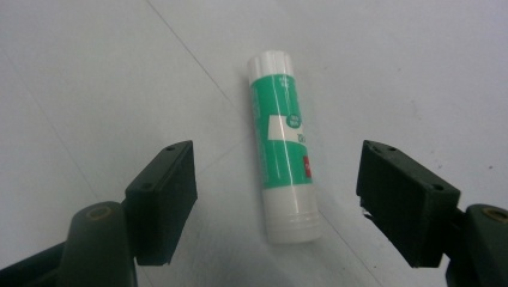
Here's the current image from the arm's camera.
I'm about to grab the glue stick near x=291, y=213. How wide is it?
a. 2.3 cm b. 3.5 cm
a.
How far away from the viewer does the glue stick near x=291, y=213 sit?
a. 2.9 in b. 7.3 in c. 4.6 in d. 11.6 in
c.
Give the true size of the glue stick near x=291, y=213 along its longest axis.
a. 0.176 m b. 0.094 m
b.
